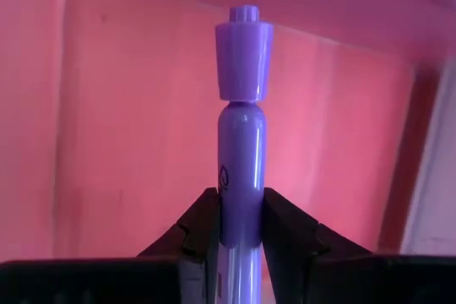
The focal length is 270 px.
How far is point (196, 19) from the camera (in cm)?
14.4
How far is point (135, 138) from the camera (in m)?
0.144
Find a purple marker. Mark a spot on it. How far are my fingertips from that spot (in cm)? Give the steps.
Where the fingertips would meet: at (242, 198), depth ≈ 10.9 cm
Purple marker: at (245, 34), depth ≈ 8.1 cm
Forward = object depth - fingertip depth = 8.1 - 10.9 = -2.8 cm
Right of the fingertips ≈ -0.2 cm
Down from the fingertips ≈ -5.3 cm
Straight-line distance = √(forward² + right² + down²) = √((-2.8)² + (-0.2)² + (-5.3)²) = 6.0 cm
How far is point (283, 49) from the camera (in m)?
0.164
